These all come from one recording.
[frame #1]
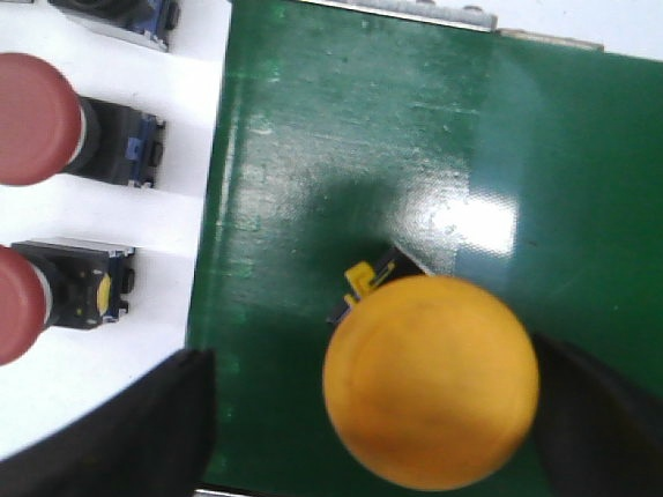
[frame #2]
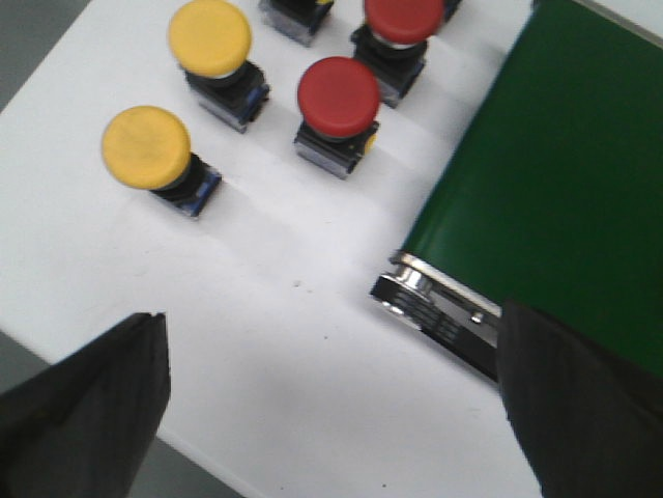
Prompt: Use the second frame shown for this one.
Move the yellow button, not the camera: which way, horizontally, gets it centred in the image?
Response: Right

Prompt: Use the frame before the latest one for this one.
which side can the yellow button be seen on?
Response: Right

